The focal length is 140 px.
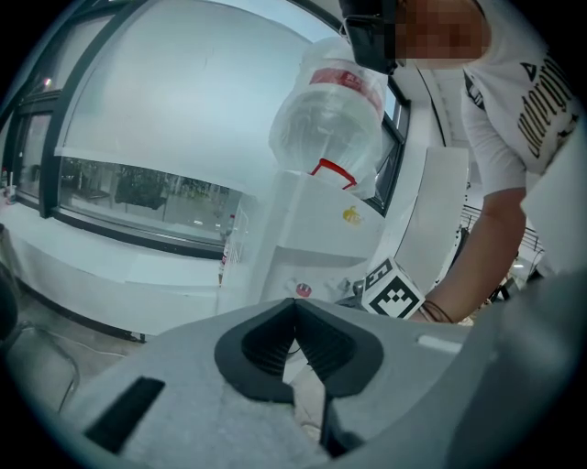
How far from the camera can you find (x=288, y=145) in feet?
0.869

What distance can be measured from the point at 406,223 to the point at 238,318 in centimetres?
149.8

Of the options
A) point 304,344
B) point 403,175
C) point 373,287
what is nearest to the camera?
point 304,344

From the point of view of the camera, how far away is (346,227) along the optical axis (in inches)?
8.98

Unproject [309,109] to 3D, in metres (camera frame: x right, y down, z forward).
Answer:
(0.032, -0.252, 0.228)

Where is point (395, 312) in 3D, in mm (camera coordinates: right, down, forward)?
(127, 101, 135)

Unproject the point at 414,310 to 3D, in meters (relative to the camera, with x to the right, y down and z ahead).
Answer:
(0.152, 0.099, 0.128)

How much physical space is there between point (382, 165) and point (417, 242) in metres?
0.891

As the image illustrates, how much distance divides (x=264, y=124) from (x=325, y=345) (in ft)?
2.961

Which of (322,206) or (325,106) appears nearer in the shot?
(322,206)

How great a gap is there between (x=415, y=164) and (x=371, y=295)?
65.00 inches

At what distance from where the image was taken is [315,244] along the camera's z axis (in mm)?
212

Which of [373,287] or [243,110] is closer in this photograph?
[373,287]

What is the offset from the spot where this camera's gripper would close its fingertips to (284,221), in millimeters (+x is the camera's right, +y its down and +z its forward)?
(-20, -68, 72)

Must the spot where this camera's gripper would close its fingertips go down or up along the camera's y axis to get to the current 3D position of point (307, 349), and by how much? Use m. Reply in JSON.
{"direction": "down", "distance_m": 0.032}

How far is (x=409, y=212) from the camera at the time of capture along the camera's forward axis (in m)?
1.080

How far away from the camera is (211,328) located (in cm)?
5.7

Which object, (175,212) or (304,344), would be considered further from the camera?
(175,212)

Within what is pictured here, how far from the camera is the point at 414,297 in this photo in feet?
0.429

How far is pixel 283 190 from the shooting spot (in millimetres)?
173

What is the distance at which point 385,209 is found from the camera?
1270 millimetres

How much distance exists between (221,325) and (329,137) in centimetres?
31.7

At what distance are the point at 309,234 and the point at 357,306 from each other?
142 mm

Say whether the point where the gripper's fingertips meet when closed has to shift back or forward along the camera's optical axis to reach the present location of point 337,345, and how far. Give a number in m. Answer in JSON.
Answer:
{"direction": "back", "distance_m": 0.051}

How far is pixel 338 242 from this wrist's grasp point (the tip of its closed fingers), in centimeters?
14.6

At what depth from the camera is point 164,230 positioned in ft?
2.122

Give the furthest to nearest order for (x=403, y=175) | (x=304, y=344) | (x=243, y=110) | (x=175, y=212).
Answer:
1. (x=403, y=175)
2. (x=175, y=212)
3. (x=243, y=110)
4. (x=304, y=344)
